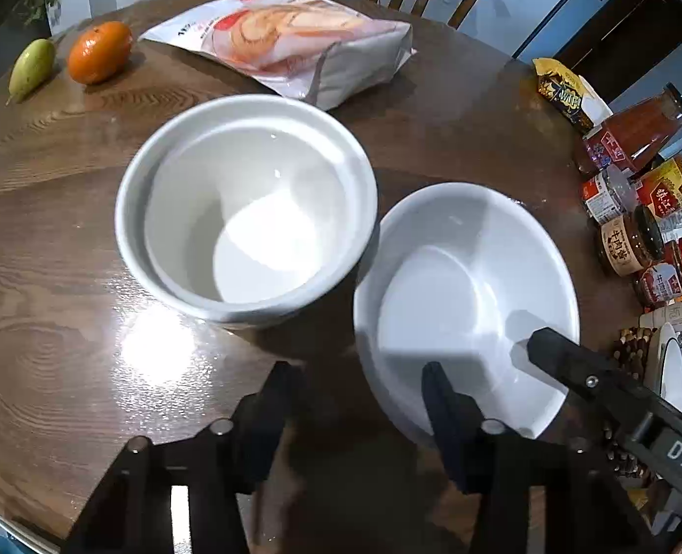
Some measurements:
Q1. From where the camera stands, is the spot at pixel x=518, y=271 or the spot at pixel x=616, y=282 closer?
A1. The spot at pixel x=518, y=271 is closer.

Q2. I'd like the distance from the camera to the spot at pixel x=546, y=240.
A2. Looks like 129 mm.

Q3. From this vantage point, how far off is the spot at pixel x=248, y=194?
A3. Roughly 133 mm from the viewpoint.

